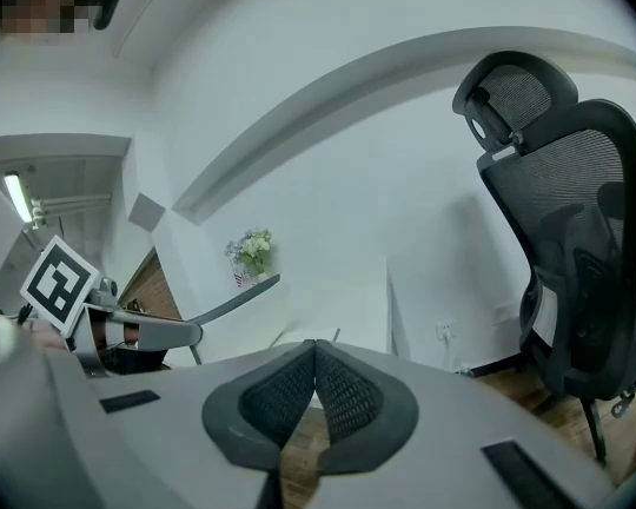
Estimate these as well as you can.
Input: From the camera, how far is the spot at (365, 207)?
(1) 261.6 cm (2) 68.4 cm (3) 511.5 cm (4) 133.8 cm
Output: (2) 68.4 cm
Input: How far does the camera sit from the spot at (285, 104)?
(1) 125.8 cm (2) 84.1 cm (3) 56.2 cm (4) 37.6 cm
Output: (3) 56.2 cm
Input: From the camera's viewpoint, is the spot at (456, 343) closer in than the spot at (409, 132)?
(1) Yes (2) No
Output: (2) No
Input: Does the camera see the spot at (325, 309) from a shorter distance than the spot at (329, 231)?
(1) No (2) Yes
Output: (2) Yes
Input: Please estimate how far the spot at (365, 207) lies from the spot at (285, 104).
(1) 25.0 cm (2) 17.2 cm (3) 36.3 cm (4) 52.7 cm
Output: (4) 52.7 cm
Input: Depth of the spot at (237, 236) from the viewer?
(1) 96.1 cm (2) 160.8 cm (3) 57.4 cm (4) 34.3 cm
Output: (1) 96.1 cm
